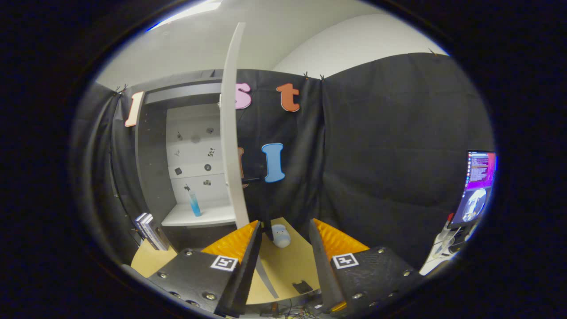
What's the distance from my viewpoint to the blue bottle at (194, 203), in m? Roughly is fine. Use a full sentence. -> The blue bottle at (194, 203) appears at a camera distance of 0.49m.
How far do you reckon the point at (300, 84) is from the table at (283, 266), in m? Roughly is fine. Use a full sentence. -> The table at (283, 266) lies at a distance from the point at (300, 84) of about 1.35m.
Check whether the distance from the camera to the table at (283, 266) exceeds 0.9m. Write 1 for yes and 0 for no. -> 0
Tell me which of the point at (353, 185) and the cabinet shelf at (208, 216) sits nearer to the lens. Use a full sentence. -> In the comparison between the point at (353, 185) and the cabinet shelf at (208, 216), the closer to the camera is the cabinet shelf at (208, 216).
Less than 2.1m between the lens and the point at (293, 130)? Write 1 for yes and 0 for no. -> 1
Distance of the point at (300, 84) from the lens, in m? Roughly is fine. Tell me briefly. -> The point at (300, 84) is at a depth of 0.97m.
Compute the norm of the vector from the blue bottle at (194, 203) to the cabinet shelf at (208, 216). Report lengths in m. Roughly is fine. Use a full sentence. -> Going straight from the blue bottle at (194, 203) to the cabinet shelf at (208, 216) covers 0.09m.
